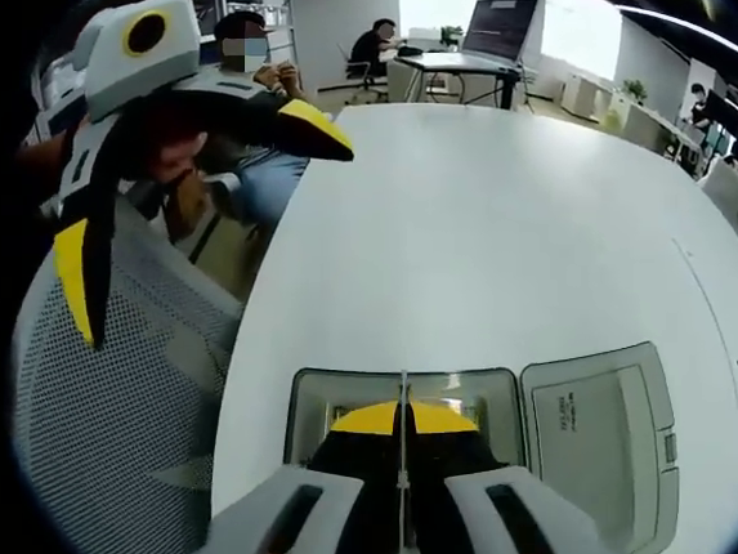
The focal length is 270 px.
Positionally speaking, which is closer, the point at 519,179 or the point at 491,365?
the point at 491,365

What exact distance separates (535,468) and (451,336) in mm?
111

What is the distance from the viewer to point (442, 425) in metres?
0.09

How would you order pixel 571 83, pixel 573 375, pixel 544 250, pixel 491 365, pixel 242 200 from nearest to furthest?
1. pixel 573 375
2. pixel 491 365
3. pixel 544 250
4. pixel 242 200
5. pixel 571 83

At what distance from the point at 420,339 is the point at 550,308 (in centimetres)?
11.5

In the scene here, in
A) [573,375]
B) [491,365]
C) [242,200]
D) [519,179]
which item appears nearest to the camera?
[573,375]

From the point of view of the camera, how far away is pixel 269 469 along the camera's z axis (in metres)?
0.14

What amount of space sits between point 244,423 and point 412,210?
0.828 feet

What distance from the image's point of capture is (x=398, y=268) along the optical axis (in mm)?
232

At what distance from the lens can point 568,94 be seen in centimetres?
265.9

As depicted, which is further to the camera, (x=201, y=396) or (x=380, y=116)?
(x=380, y=116)

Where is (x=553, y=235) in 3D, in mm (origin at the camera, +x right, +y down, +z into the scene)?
(195, -46, 240)

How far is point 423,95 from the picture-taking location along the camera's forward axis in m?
1.72

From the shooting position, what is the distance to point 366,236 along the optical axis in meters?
0.26

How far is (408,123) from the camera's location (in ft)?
1.50

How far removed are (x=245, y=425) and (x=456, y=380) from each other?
0.15 m

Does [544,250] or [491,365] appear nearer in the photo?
[491,365]

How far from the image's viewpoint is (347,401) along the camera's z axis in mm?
161

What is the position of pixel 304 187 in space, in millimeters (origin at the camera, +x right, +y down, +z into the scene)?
(-85, -116, 334)

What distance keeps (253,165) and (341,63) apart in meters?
3.64

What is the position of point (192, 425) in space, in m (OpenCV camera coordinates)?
(-0.151, 0.121, 0.166)

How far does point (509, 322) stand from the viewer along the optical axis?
0.612ft
